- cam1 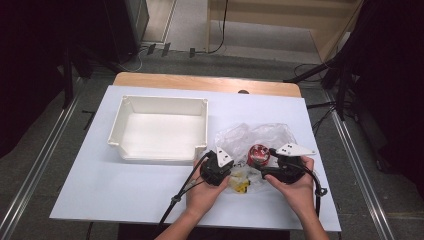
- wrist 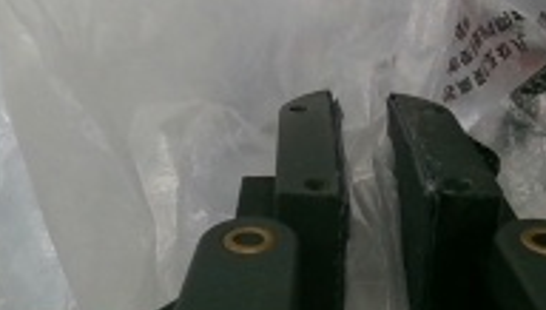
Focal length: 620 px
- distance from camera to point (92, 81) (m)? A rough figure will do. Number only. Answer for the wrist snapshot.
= 0.14
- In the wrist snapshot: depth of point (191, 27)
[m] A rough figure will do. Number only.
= 0.14
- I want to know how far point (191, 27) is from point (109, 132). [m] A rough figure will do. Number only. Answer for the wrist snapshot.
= 0.03
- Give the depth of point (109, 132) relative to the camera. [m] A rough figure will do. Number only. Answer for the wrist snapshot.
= 0.13
